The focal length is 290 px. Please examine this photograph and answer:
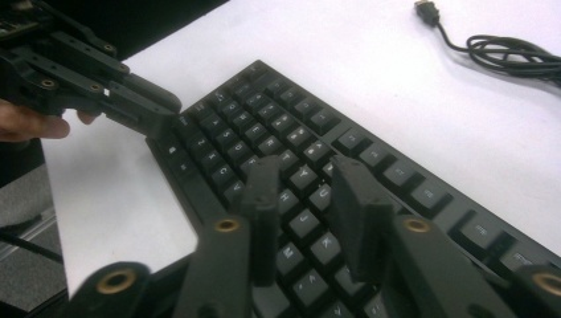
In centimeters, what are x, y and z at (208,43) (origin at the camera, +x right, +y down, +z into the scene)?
(-8.9, -14.4, 35.6)

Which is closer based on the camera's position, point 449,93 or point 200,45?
point 449,93

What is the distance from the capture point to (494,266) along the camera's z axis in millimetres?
129

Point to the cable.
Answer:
(510, 54)

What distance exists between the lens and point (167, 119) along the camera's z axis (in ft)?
0.64

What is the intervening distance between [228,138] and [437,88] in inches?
6.62

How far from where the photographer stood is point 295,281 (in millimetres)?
146

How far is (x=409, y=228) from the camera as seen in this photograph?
7.0 cm

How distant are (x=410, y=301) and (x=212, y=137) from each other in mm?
188

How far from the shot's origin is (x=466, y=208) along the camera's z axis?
0.476ft

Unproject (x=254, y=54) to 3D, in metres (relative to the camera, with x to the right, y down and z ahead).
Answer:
(-0.028, -0.114, 0.316)

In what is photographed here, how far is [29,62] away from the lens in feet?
0.54

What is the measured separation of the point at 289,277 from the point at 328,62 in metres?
0.20

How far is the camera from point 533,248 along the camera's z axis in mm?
127

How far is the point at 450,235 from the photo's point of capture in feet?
0.46

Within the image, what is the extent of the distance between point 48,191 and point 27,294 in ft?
1.42

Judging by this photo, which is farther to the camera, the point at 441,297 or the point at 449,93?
the point at 449,93

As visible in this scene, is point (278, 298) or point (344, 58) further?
point (344, 58)
